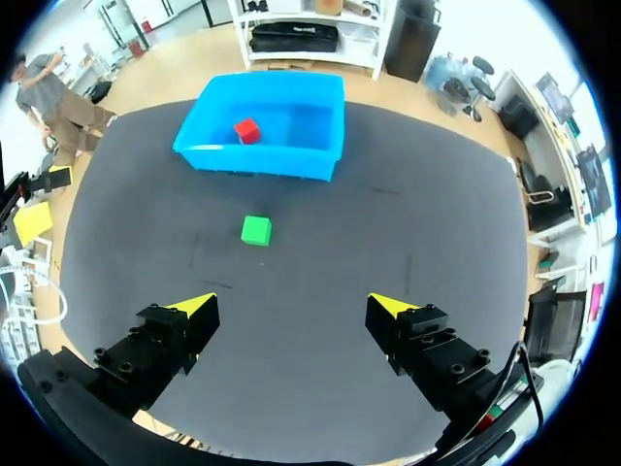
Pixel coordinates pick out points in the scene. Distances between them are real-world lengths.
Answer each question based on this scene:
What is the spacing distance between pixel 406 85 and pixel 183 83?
2.08 m

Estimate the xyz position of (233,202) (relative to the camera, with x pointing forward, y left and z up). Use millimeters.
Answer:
(283, 95, 34)

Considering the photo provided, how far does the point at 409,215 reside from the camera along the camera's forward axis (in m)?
0.27

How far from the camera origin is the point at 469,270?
24.4 cm

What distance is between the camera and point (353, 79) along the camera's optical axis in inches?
51.03

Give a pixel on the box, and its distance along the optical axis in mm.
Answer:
[262,161], 254 mm

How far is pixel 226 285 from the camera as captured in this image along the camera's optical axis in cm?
25.3

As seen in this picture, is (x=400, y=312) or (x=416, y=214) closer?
(x=400, y=312)

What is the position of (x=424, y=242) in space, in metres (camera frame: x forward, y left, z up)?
(0.260, -0.182, -0.023)

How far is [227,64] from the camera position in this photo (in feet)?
4.75

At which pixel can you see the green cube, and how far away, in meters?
[256, 230], 0.242 meters

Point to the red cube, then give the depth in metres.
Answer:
(246, 130), 0.277 metres

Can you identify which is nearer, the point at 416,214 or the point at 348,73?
the point at 416,214

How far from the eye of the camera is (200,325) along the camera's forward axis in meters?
0.07

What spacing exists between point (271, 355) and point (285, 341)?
29mm

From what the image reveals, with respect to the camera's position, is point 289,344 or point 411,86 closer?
point 289,344

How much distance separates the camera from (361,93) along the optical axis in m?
1.25

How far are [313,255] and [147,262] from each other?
0.861 feet

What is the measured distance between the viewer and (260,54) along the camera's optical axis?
4.046 feet

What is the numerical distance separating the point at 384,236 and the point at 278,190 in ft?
0.53
